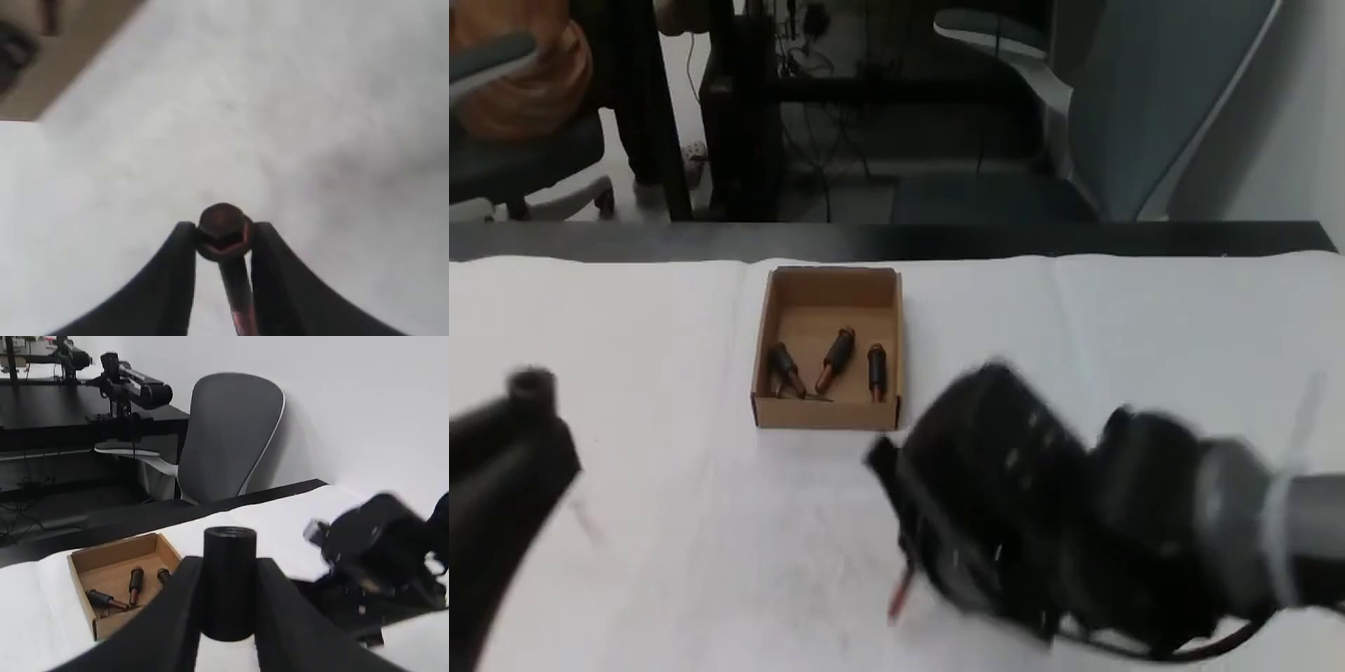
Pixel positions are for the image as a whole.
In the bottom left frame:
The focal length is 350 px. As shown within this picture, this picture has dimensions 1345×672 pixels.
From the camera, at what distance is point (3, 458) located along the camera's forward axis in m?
2.469

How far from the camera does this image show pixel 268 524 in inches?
30.50

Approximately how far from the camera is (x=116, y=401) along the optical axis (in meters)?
1.371

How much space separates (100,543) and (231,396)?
29.71 inches

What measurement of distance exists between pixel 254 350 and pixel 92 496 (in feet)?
4.982

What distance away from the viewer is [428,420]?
0.791 meters

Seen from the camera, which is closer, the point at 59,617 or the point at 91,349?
the point at 59,617

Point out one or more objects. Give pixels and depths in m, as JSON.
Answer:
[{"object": "black cylindrical sleeve", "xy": [230, 582], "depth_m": 0.102}, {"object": "grey office chair", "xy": [231, 434], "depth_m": 1.184}]

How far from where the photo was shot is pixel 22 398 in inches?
61.86

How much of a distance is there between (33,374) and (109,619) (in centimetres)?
202.1

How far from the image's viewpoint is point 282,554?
0.673 m

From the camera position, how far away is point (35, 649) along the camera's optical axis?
429 millimetres

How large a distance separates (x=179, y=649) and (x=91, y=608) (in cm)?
42.9

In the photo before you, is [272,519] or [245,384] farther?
[245,384]

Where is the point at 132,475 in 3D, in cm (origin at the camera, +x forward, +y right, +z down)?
(233.5, -62.5, -9.5)

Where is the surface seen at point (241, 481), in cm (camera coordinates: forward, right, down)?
(112.2, 5.4, -2.3)

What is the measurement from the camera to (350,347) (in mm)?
890

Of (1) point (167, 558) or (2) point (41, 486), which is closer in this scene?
(1) point (167, 558)
